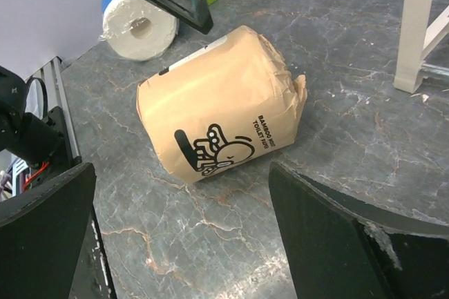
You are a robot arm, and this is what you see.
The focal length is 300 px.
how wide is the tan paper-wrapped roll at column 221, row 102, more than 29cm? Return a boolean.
false

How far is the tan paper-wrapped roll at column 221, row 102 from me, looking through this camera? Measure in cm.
23.8

